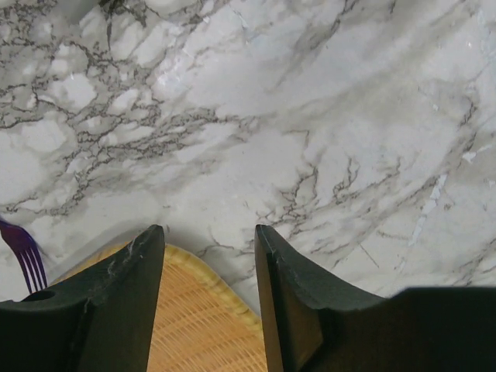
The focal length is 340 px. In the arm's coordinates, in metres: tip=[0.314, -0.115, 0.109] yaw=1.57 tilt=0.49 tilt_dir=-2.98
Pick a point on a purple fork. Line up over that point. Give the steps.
Purple fork: pixel (23, 248)
Spot straight below the gripper: (226, 165)
Gap right in the picture: about -0.174 m
Gap up in the picture: about -0.080 m
Picture right, in the arm's axes = (cos(yaw), sin(yaw)) = (cos(1.57), sin(1.57)) = (0.001, 1.000)
Picture up, in the arm's axes = (-sin(yaw), cos(yaw)) = (-1.000, 0.001)
Move = gap right * picture right + gap up * picture up = -0.174 * (0.001, 1.000) + (-0.080) * (-1.000, 0.001) = (0.080, -0.174) m
Goal = tip + move = (0.314, -0.115) + (0.080, -0.174) = (0.394, -0.289) m
Distance to move = sqrt(0.080^2 + (-0.174)^2) = 0.192 m
Lined up before the move (within 0.02 m)? 0.192 >= 0.02, so no
